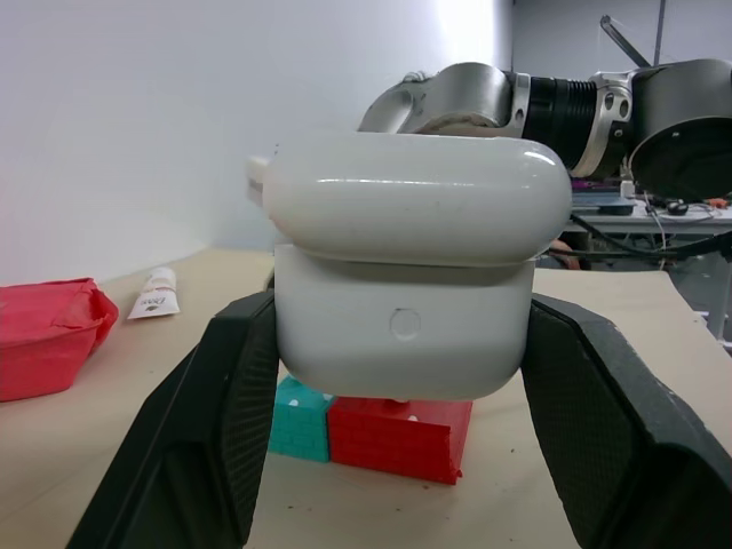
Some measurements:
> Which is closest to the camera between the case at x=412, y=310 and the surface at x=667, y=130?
case at x=412, y=310
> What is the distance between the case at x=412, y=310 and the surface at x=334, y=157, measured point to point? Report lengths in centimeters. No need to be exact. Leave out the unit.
3
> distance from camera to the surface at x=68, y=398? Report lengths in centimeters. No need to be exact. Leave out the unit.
38
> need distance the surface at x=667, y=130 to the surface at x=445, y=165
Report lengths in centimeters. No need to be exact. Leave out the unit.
23
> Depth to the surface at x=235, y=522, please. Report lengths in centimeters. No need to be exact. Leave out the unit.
7
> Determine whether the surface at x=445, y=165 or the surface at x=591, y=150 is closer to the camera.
surface at x=445, y=165
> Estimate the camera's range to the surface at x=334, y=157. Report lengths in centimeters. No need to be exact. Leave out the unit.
8
